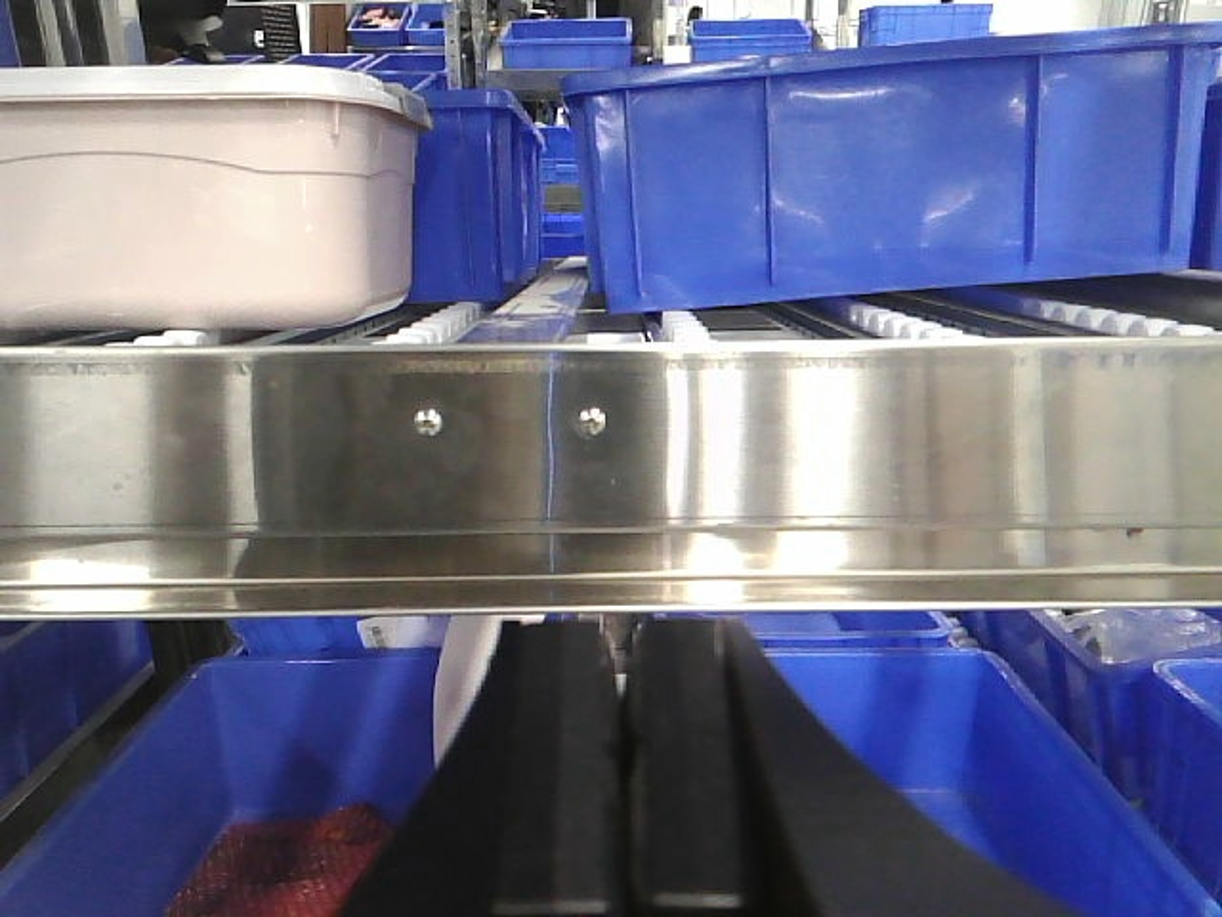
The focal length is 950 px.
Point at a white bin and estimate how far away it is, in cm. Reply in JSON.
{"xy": [193, 201], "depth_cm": 56.0}
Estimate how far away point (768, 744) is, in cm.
8.4
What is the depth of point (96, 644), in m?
1.038
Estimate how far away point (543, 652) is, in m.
0.104
